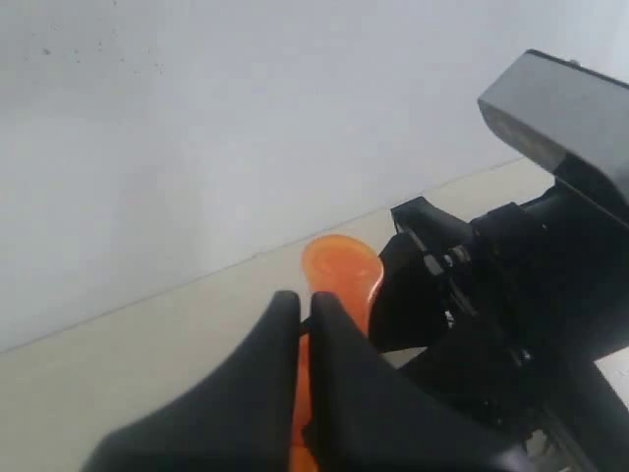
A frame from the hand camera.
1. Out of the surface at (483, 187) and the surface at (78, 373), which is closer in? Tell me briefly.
The surface at (78, 373) sits closer.
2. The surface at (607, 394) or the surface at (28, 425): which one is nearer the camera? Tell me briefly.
I'd say the surface at (607, 394).
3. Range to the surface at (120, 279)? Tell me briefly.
Depth: 20.3 inches.
